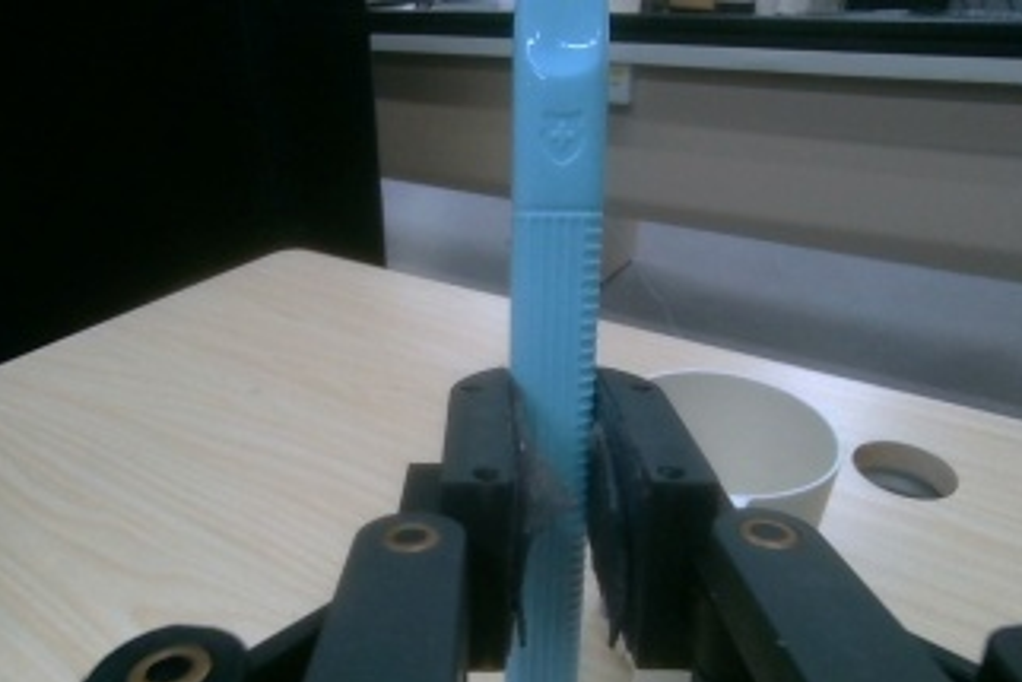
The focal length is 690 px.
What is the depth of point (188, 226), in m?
1.172
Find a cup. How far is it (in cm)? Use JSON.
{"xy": [763, 436], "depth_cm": 25.6}
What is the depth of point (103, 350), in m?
0.490
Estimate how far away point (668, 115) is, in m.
1.370
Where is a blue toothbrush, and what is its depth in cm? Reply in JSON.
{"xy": [560, 36], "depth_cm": 8.1}
